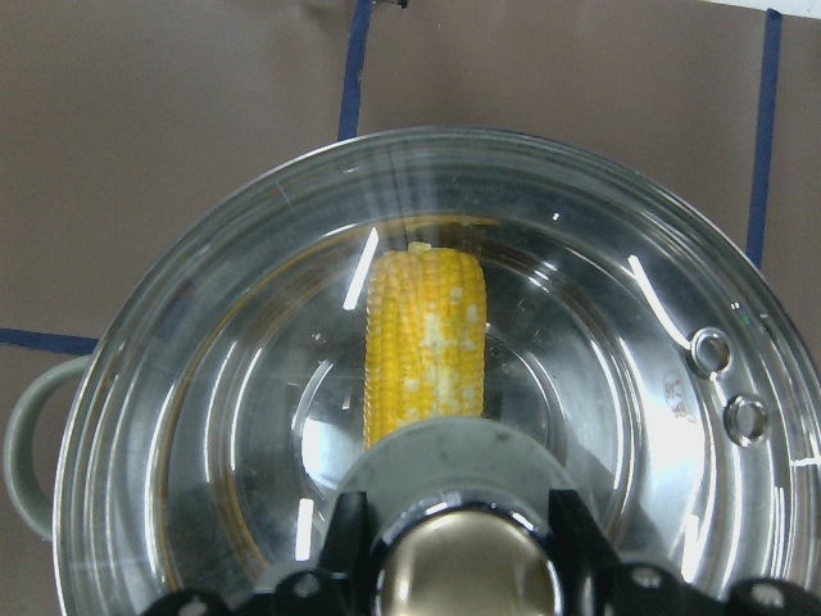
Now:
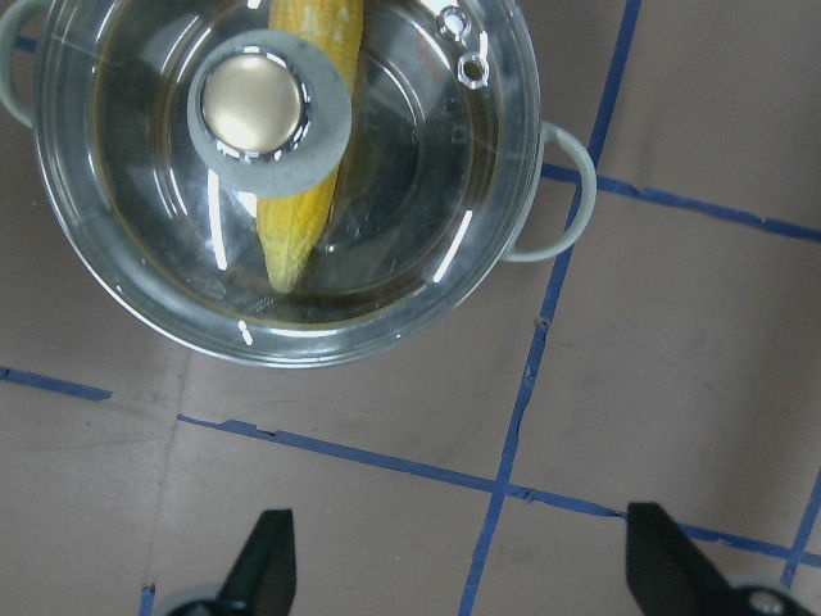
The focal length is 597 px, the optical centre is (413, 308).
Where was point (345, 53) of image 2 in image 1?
[478, 361]
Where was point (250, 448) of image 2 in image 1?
out of view
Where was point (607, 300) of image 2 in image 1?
hidden
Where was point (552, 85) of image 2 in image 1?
hidden
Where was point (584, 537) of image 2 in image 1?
out of view
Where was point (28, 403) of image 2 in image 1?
out of view
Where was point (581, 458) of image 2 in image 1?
out of view
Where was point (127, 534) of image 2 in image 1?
out of view
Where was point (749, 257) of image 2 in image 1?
out of view
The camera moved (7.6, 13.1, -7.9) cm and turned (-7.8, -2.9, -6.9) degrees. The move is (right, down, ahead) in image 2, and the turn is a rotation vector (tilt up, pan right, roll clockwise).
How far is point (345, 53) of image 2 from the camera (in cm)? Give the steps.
Match in image 1: (478, 361)
Lens distortion: small
Without the rotation = (478, 361) rotated by (7.8, 2.9, 6.9) degrees = (506, 289)
Parallax in y = 289 - 53 = 236 px
Pixels from centre = 289 - 308 = -19 px
Depth = (focal length * move down - pixels from centre * move ahead) / parallax = (597 * 13.1 - (-19) * (-7.9)) / 236 = (7820.7 - 150.1) / 236 = 7670.6 / 236 = 32.5 cm
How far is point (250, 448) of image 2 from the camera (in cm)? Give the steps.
Match in image 1: out of view, so can't triangulate
Depth: about 45.4 cm
